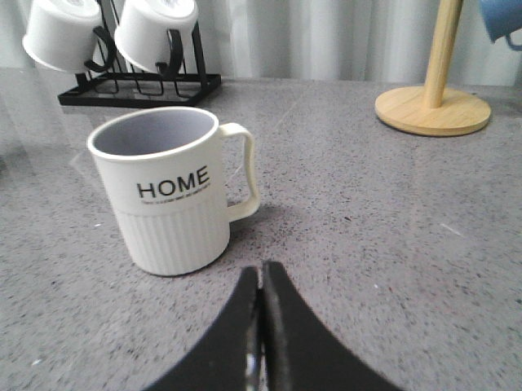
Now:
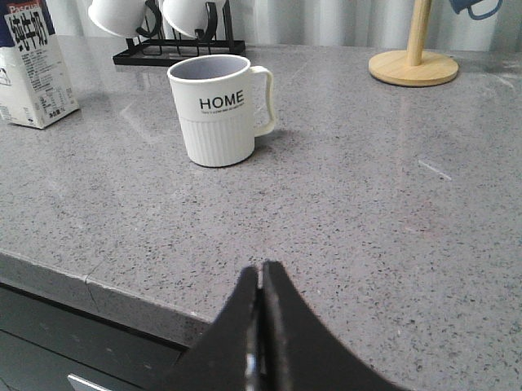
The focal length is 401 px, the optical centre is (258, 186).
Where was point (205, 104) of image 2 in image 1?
[146, 191]
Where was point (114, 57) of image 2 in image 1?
[60, 96]
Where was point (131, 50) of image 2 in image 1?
[81, 88]
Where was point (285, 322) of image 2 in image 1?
on the gripper
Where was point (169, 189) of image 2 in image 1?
[93, 322]
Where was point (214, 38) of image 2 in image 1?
[183, 71]
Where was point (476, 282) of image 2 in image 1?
out of view
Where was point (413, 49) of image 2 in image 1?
[434, 86]
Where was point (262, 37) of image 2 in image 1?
[241, 69]
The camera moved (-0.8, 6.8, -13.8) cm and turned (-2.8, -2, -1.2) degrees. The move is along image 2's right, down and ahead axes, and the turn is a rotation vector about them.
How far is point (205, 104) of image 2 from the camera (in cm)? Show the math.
In image 1: (146, 191)
Lens distortion: small
Corrected for the turn = (146, 191) rotated by (2.8, 2, 1.2) degrees = (161, 169)
Parallax in y = 169 − 104 = 65 px
Pixels from centre = 169 − 186 = -17 px
Depth = (focal length × move down − pixels from centre × move ahead) ÷ parallax = (401 × 6.8 − (-17) × (-13.8)) ÷ 65 = (2726.8 − 234.6) ÷ 65 = 2492.2 ÷ 65 = 38.3 cm
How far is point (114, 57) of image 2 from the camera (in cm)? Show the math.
In image 1: (60, 96)
Lens distortion: small
Corrected for the turn = (60, 96) rotated by (2.8, 2, 1.2) degrees = (77, 73)
Parallax in x = 77 − 114 = -37 px
Pixels from centre = 77 − 258 = -181 px
Depth = (focal length × move right − pixels from centre × move ahead) ÷ parallax = (401 × (-0.8) − (-181) × (-13.8)) ÷ (-37) = (-320.8 − 2497.8) ÷ (-37) = -2818.6 ÷ (-37) = 76.2 cm
